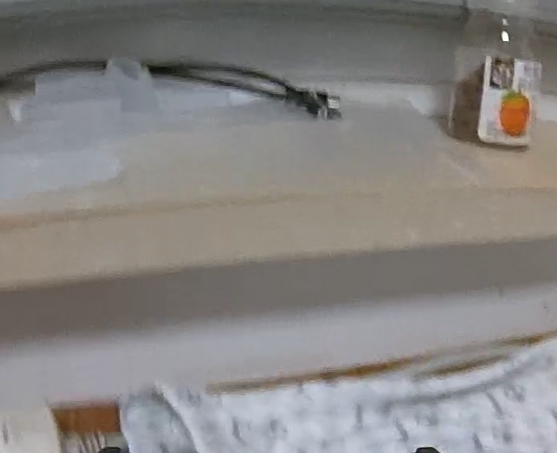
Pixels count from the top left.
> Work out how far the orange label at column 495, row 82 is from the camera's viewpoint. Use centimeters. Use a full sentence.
From the viewpoint of this photo, the orange label at column 495, row 82 is 29.4 centimeters away.
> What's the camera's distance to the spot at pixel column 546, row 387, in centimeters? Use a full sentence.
Seen from the camera, the spot at pixel column 546, row 387 lies at a depth of 26.3 centimeters.
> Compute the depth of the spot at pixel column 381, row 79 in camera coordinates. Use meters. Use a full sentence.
The distance between the lens and the spot at pixel column 381, row 79 is 0.347 meters.
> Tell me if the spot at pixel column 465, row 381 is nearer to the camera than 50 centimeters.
yes
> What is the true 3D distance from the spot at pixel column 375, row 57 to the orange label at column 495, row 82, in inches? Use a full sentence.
distance from the spot at pixel column 375, row 57 to the orange label at column 495, row 82 is roughly 3.0 inches
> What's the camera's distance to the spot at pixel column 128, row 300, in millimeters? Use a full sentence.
From where the picture was taken, the spot at pixel column 128, row 300 is about 262 millimeters away.
